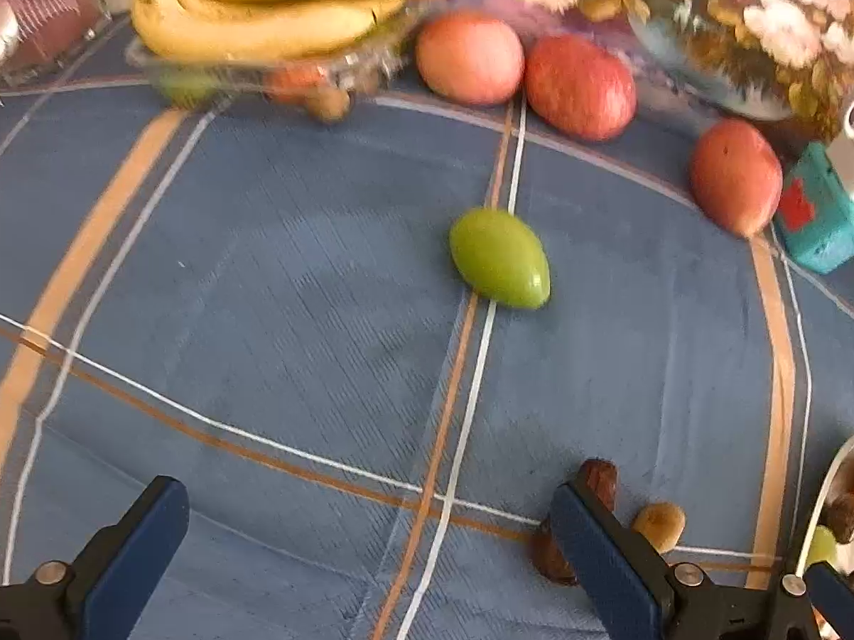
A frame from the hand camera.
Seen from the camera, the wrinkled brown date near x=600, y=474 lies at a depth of 159 millimeters.
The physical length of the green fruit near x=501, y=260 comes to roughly 55 millimeters.
